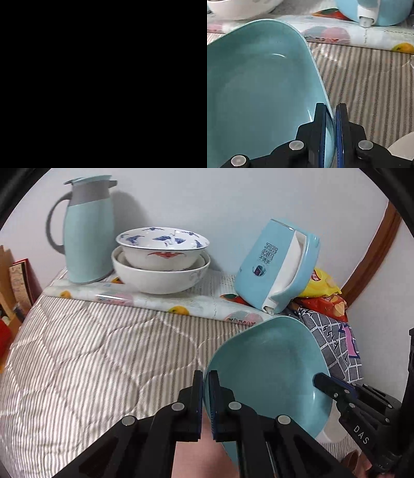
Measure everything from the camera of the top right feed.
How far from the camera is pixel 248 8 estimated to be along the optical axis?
0.286 m

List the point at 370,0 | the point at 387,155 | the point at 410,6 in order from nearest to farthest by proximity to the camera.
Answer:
1. the point at 387,155
2. the point at 370,0
3. the point at 410,6

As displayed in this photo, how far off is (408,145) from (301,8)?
0.313 metres

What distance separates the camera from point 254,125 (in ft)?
0.545

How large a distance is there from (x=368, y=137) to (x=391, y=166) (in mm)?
154

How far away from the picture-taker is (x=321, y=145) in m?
0.083

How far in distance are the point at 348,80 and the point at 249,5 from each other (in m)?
0.201

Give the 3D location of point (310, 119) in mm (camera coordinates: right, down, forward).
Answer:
(0, 30, 158)

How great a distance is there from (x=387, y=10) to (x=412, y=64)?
0.092 m

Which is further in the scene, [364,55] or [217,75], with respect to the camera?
[364,55]

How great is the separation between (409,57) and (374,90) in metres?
0.082

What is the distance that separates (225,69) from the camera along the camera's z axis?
0.176 meters

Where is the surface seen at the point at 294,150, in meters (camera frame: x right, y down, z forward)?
(-0.007, 0.029, 0.078)

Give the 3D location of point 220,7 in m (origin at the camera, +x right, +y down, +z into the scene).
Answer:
(-0.162, -0.128, 0.281)

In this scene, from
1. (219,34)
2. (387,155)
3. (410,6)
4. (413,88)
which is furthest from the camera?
(219,34)

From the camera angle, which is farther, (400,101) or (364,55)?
(364,55)

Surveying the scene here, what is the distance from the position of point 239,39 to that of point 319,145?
12.6 centimetres

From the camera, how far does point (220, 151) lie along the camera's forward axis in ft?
0.521

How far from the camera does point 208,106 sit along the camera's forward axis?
17.0cm

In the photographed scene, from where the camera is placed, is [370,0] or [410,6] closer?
[370,0]

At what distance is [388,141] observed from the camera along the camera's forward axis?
0.665 ft

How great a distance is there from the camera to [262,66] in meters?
0.174

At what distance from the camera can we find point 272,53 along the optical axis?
174 mm
